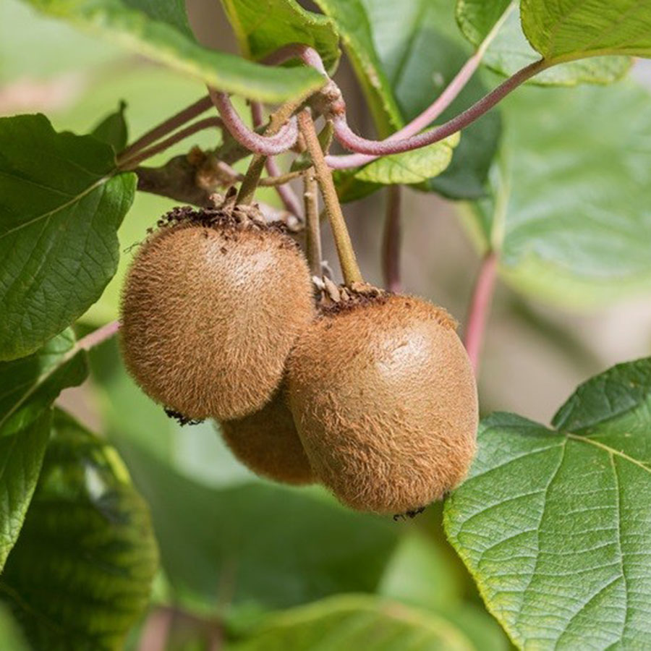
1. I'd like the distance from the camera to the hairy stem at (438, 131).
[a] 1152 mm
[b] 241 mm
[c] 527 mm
[c] 527 mm
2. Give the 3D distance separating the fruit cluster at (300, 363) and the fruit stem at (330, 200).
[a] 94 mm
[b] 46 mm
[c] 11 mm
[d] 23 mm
[b] 46 mm
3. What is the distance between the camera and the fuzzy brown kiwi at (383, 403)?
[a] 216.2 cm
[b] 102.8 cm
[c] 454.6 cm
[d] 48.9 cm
[d] 48.9 cm
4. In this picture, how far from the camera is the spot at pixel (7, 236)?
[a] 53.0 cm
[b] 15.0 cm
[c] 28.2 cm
[a] 53.0 cm
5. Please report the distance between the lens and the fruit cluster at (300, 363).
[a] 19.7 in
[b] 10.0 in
[a] 19.7 in
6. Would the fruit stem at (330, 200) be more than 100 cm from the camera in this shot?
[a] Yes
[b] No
[b] No
